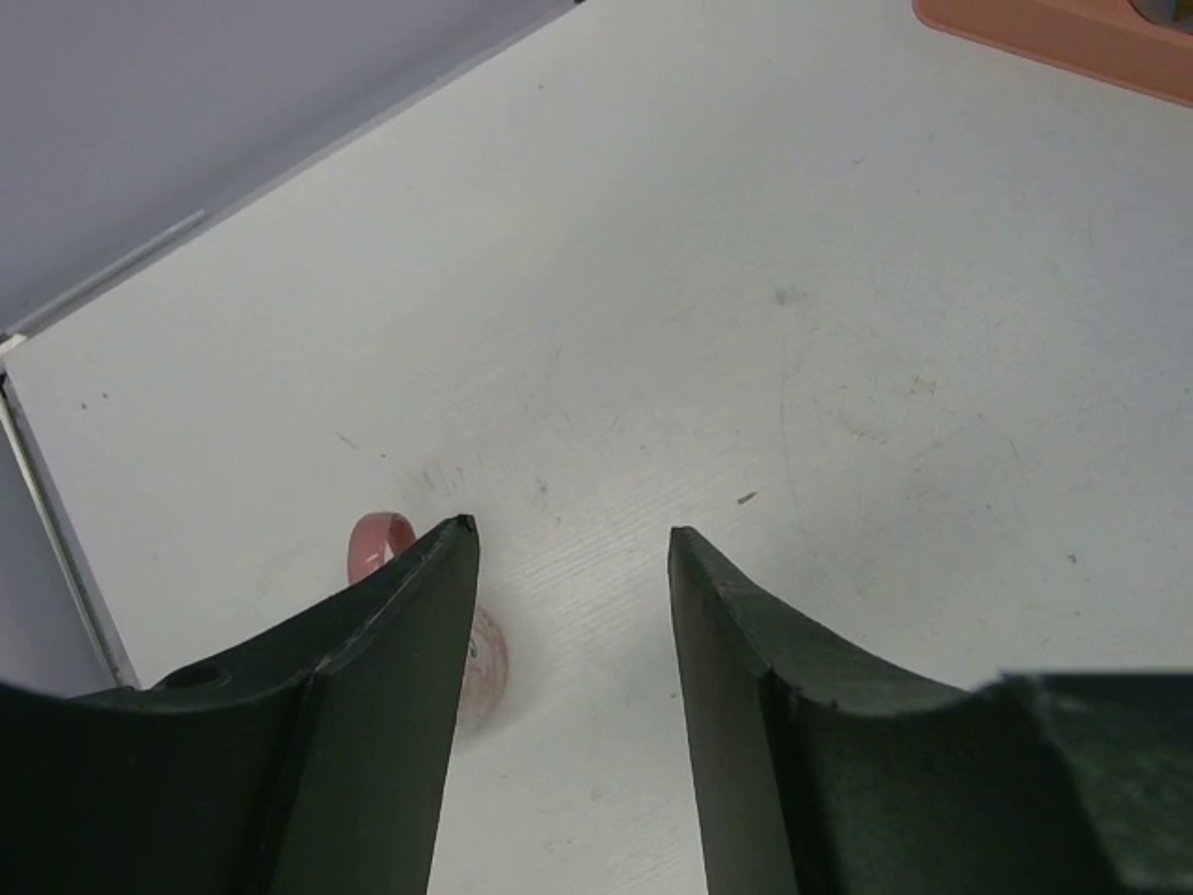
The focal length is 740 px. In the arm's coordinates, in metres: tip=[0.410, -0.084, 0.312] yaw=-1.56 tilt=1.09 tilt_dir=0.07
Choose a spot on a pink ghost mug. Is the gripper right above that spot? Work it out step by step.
Pink ghost mug: at (383, 536)
Where the gripper would land: (645, 584)
Offset right in the image: about -0.121 m
Offset up in the image: about 0.019 m
Image right, in the arm's axes = (cos(yaw), sin(yaw)) = (cos(-1.56), sin(-1.56)) = (0.011, -1.000)
Image up, in the arm's axes = (-sin(yaw), cos(yaw)) = (1.000, 0.011)
Move = offset right * image right + offset up * image up = -0.121 * (0.011, -1.000) + 0.019 * (1.000, 0.011) = (0.018, 0.121) m
Target = tip + move = (0.410, -0.084) + (0.018, 0.121) = (0.428, 0.037) m
Length of the move = sqrt(0.018^2 + 0.121^2) = 0.122 m
Lined up (within 0.02 m)? 0.122 >= 0.02, so no
